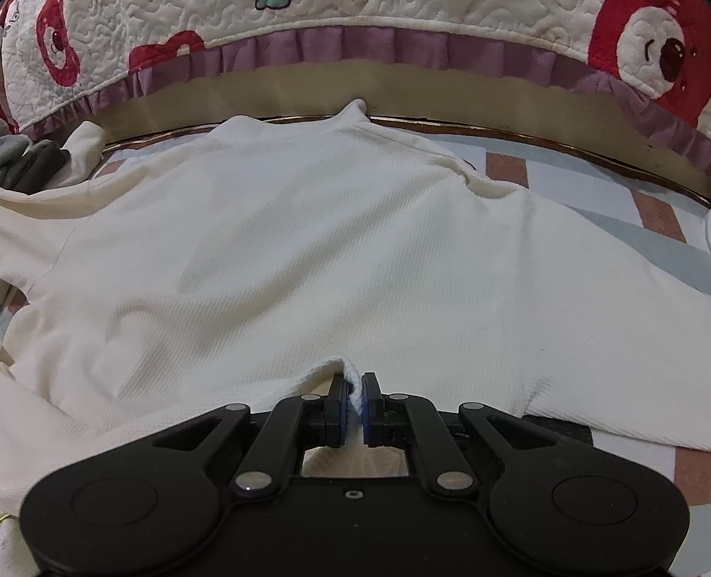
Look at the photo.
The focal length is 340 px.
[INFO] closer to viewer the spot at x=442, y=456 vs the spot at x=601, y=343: spot at x=442, y=456
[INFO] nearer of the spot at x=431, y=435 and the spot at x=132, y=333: spot at x=431, y=435
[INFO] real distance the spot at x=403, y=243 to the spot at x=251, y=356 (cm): 14.2
